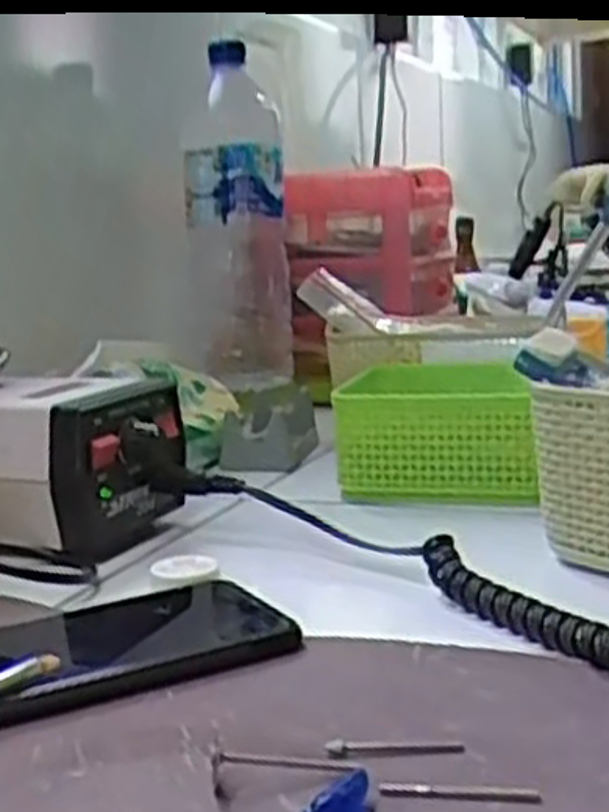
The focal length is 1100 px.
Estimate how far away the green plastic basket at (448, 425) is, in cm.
69.7
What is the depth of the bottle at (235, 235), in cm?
96.1
